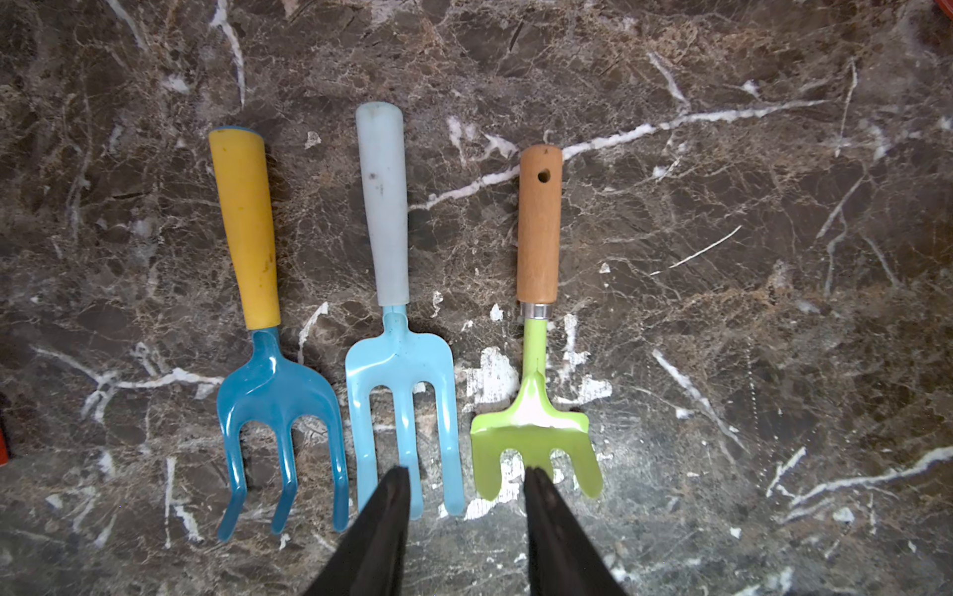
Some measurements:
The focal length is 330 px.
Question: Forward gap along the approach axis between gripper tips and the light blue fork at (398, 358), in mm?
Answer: 97 millimeters

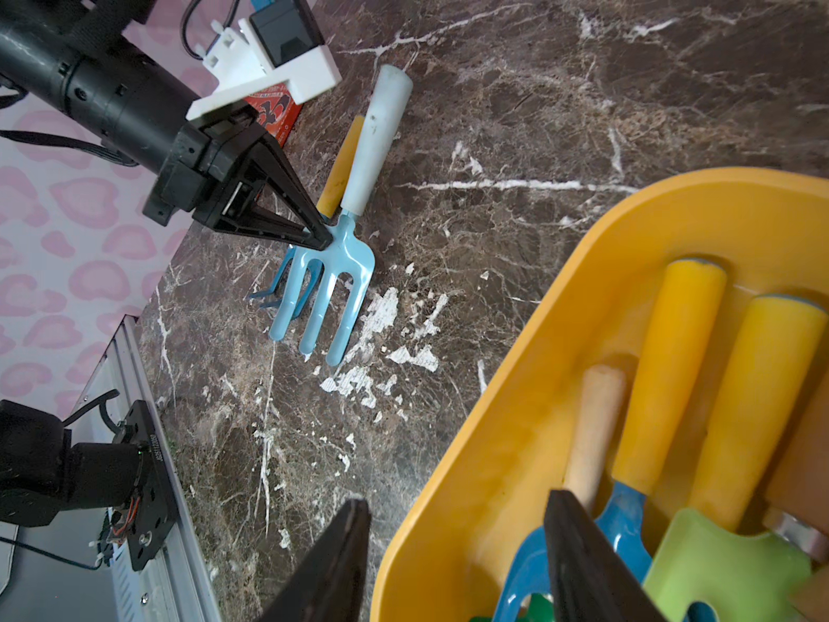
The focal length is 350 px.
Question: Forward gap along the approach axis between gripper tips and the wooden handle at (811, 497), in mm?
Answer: 24 millimeters

